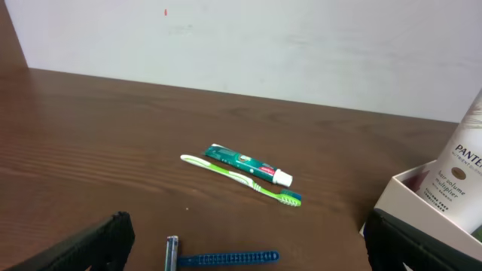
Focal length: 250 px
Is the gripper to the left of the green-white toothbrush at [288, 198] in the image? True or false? True.
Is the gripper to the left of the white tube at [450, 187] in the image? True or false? True.
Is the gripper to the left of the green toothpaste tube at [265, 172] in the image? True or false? True.
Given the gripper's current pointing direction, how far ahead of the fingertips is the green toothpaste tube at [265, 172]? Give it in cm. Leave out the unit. 22.0
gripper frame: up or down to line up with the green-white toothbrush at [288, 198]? down
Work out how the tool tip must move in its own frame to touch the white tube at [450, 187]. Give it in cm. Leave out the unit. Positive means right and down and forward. 18.8, 6.5, 10.5
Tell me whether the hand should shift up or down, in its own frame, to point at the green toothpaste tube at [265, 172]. down
